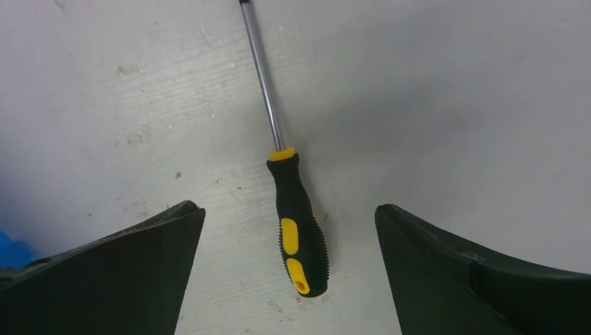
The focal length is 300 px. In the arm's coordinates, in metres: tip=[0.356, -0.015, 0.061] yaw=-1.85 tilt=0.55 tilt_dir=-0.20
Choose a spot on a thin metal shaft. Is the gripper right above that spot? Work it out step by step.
Thin metal shaft: at (265, 82)
Spot straight below the gripper: (290, 178)
Error right in the picture ≈ -0.016 m
Error up in the picture ≈ 0.056 m
Picture right, in the arm's axes = (cos(yaw), sin(yaw)) = (cos(-1.85), sin(-1.85)) = (-0.276, -0.961)
Picture up, in the arm's axes = (-sin(yaw), cos(yaw)) = (0.961, -0.276)
Move = error right × picture right + error up × picture up = -0.016 × (-0.276, -0.961) + 0.056 × (0.961, -0.276) = (0.058, 0.000) m
Target = tip + move = (0.356, -0.015) + (0.058, 0.000) = (0.414, -0.015) m
Distance to move = √(0.058² + 0.000²) = 0.058 m
Lined up (within 0.02 m)? 0.058 ≥ 0.02, so no
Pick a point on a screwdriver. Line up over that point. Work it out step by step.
Screwdriver: at (302, 246)
Spot straight below the gripper: (290, 178)
Error right in the picture ≈ 0.008 m
Error up in the picture ≈ -0.041 m
Picture right, in the arm's axes = (cos(yaw), sin(yaw)) = (cos(-1.85), sin(-1.85)) = (-0.276, -0.961)
Picture up, in the arm's axes = (-sin(yaw), cos(yaw)) = (0.961, -0.276)
Move = error right × picture right + error up × picture up = 0.008 × (-0.276, -0.961) + (-0.041) × (0.961, -0.276) = (-0.042, 0.004) m
Target = tip + move = (0.356, -0.015) + (-0.042, 0.004) = (0.314, -0.011) m
Distance to move = √((-0.042)² + 0.004²) = 0.042 m
Lined up before the move (within 0.02 m)? 0.042 ≥ 0.02, so no
